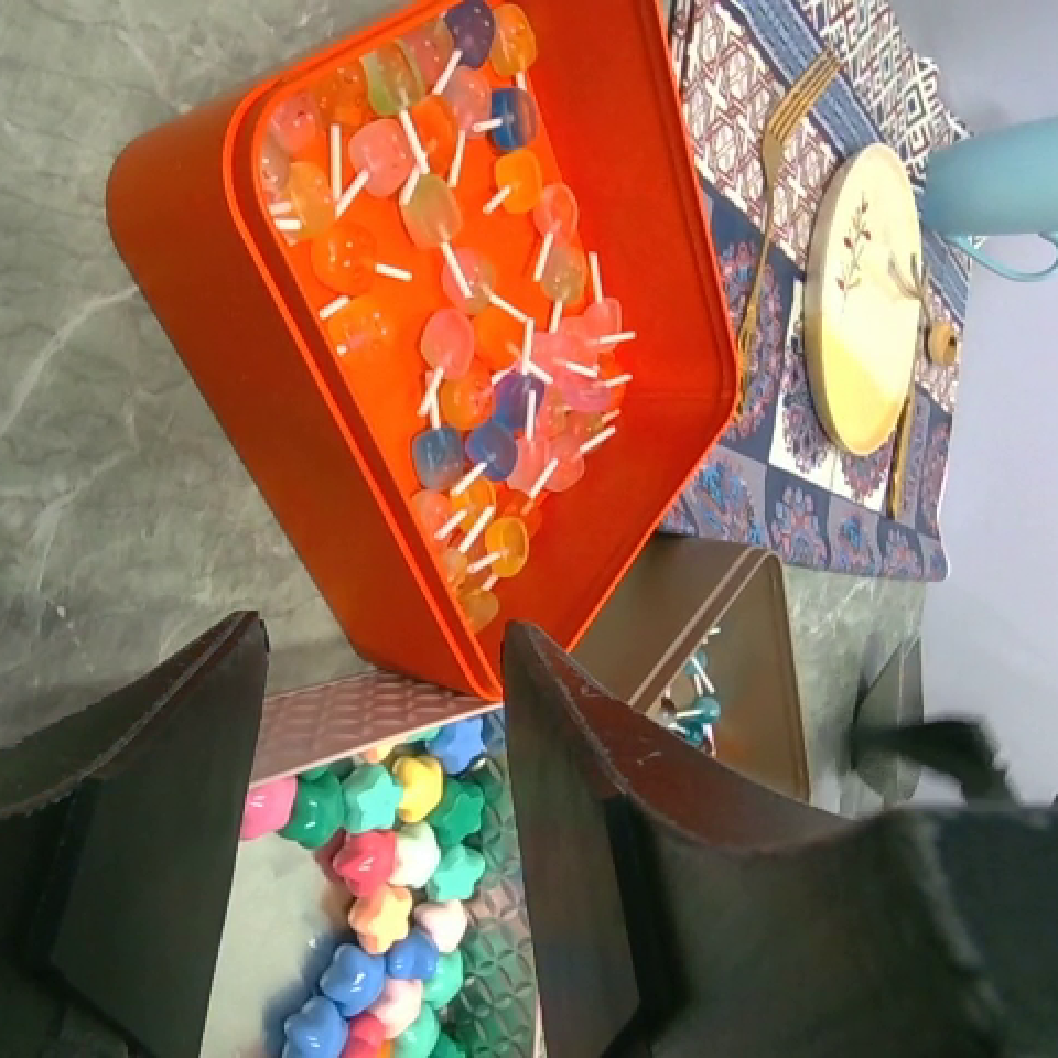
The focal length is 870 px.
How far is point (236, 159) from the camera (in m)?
0.178
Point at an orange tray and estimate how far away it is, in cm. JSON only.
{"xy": [203, 252], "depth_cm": 19.3}
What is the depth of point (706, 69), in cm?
41.0
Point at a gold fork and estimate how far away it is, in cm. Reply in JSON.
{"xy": [814, 78], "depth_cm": 50.3}
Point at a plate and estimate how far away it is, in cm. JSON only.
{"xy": [858, 309], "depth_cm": 58.2}
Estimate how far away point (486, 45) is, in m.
0.291
